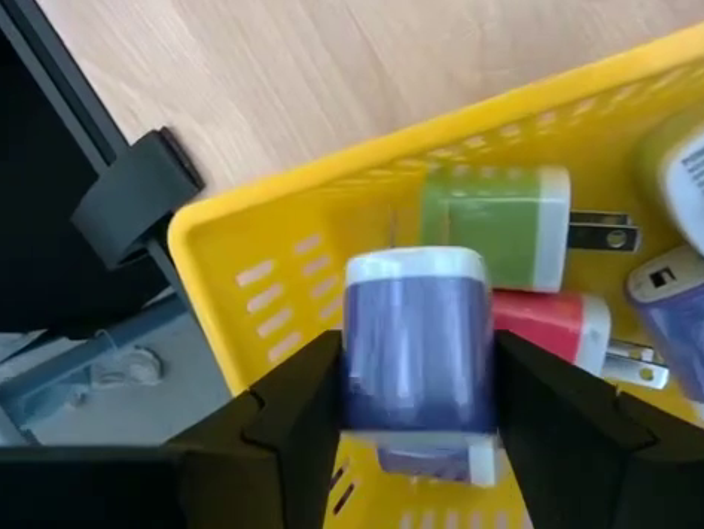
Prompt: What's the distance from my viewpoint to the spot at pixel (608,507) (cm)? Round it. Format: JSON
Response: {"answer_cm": 6}

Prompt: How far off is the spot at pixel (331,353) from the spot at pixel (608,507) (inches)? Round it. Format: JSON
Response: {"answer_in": 2}

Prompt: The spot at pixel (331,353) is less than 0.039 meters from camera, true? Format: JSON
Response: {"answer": false}

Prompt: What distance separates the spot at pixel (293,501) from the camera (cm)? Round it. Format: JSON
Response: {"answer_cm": 7}

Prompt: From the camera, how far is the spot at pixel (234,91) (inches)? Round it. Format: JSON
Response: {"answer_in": 7}

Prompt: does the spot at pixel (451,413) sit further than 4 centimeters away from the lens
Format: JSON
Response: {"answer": true}

